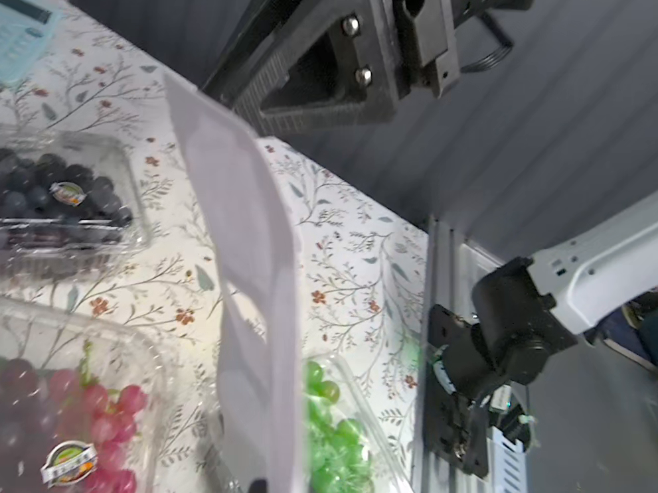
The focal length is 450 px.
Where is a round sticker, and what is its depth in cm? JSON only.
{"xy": [69, 461], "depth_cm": 22.1}
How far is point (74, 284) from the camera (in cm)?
39.3
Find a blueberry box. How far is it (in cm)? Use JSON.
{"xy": [26, 200], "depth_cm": 35.1}
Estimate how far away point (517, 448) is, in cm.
49.6
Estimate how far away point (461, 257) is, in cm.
71.2
